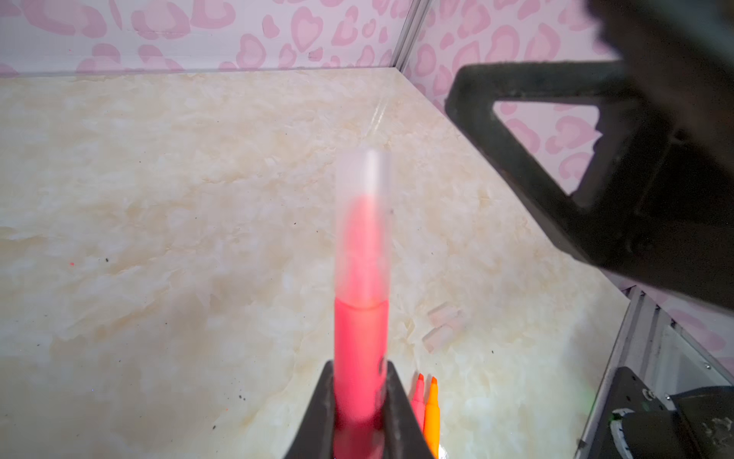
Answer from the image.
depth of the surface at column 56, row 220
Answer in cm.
25.0 cm.

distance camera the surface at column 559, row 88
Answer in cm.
8.3 cm.

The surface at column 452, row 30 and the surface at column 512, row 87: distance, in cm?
69.0 cm.

